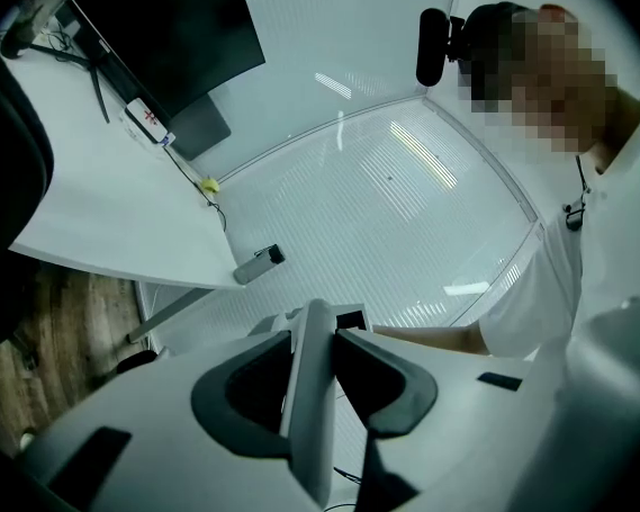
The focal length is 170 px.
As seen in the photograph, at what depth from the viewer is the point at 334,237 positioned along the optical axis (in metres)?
0.713

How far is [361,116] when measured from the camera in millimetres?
852

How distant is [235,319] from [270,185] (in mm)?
656

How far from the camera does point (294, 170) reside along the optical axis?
0.800m

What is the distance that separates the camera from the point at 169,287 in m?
0.713

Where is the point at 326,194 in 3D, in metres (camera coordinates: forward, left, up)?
(0.758, -0.032, 0.289)

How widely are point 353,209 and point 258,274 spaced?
19.10 inches

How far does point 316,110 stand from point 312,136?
147 mm

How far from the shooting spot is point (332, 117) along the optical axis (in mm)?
812

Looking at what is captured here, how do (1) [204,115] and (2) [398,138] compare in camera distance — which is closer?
(1) [204,115]

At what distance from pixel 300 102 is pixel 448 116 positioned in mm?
1051

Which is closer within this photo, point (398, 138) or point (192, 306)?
point (192, 306)

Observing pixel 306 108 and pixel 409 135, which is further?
pixel 409 135

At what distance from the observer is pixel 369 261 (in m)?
0.682

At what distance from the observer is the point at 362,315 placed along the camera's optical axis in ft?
0.600

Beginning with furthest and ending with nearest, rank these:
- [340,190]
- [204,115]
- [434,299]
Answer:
[340,190] > [434,299] > [204,115]

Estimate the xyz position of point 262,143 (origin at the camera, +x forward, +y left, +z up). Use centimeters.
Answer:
(75.9, 30.2, 59.0)

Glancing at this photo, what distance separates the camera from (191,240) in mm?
443

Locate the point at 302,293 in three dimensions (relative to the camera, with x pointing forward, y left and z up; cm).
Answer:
(67.8, 7.3, -15.1)

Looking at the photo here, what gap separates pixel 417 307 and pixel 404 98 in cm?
137.3

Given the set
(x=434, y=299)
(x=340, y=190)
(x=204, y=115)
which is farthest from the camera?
(x=340, y=190)

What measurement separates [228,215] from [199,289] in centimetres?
39.9

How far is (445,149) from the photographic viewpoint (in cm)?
76.8
